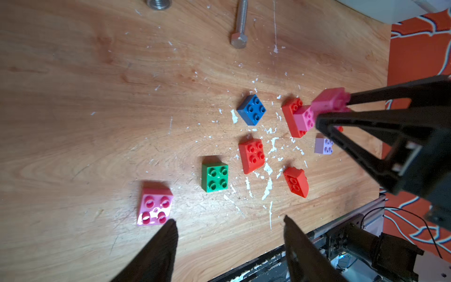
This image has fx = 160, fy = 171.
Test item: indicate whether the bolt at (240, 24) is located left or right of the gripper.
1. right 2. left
1

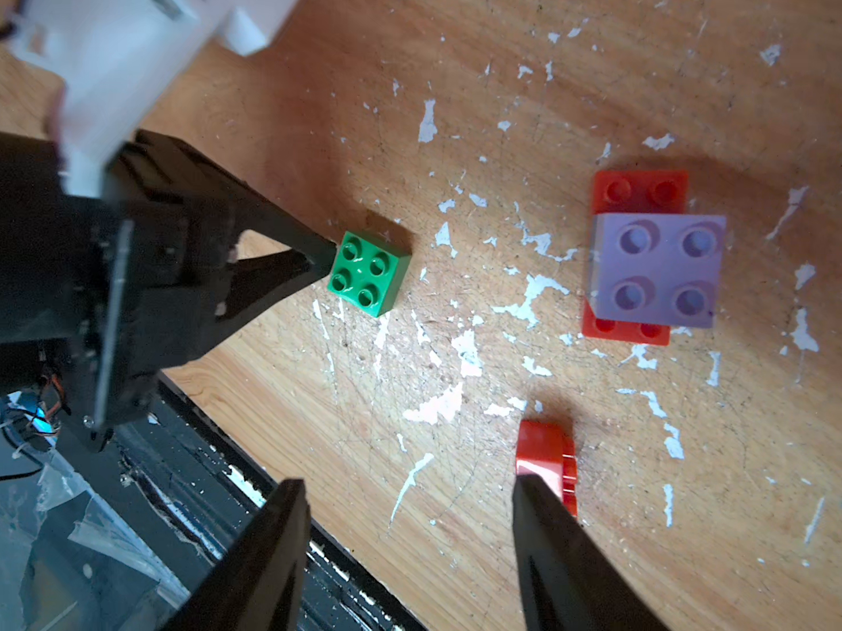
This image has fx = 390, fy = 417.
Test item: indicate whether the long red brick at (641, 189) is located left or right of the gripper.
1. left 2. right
2

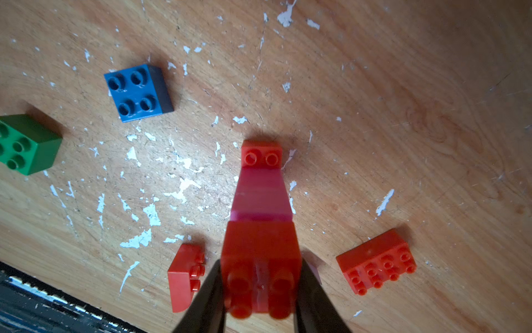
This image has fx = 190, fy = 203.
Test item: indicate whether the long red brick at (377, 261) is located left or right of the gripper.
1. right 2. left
1

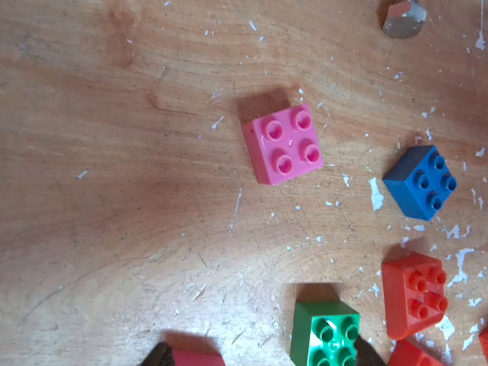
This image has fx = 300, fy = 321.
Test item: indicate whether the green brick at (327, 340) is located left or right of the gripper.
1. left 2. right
2

